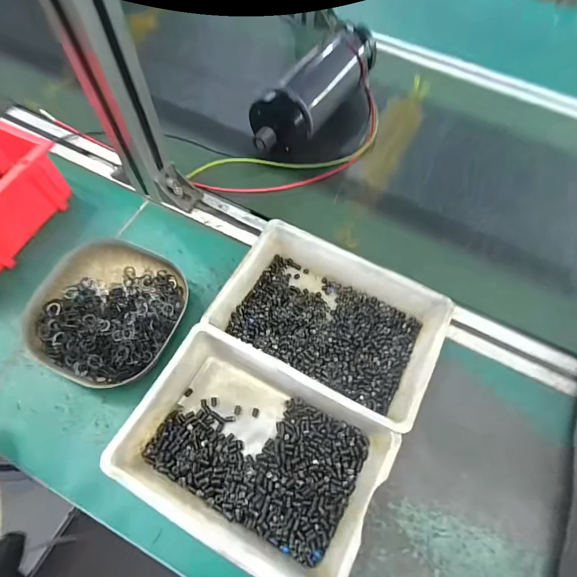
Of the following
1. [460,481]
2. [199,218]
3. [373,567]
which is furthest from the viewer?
[199,218]

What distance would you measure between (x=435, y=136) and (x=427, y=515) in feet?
1.61

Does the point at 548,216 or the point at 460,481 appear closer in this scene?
the point at 460,481

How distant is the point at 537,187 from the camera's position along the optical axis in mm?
495

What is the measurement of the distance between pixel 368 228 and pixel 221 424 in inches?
11.13

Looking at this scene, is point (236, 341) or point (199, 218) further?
point (199, 218)

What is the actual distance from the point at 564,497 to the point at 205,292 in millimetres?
396

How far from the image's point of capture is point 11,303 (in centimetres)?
39.9

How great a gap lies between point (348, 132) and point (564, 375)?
0.40 metres

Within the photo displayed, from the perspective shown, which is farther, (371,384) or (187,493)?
(371,384)

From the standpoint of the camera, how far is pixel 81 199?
0.45 m

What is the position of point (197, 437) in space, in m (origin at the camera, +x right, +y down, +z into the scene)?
(-0.085, 0.138, 0.331)

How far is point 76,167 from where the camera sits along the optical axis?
1.506ft

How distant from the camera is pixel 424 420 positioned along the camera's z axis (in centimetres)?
35.0

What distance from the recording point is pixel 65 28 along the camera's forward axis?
0.27 meters

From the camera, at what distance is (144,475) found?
29.2 centimetres

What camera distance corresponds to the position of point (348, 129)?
0.51m

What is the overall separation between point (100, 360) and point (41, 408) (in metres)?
0.07

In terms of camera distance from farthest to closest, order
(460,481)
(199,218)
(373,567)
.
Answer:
(199,218)
(460,481)
(373,567)

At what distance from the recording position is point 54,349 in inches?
13.94

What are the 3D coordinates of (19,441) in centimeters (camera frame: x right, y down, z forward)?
(-25.0, 14.2, 33.1)

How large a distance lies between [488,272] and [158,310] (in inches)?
14.91

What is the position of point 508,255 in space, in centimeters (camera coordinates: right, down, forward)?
(27.1, -4.0, 44.0)
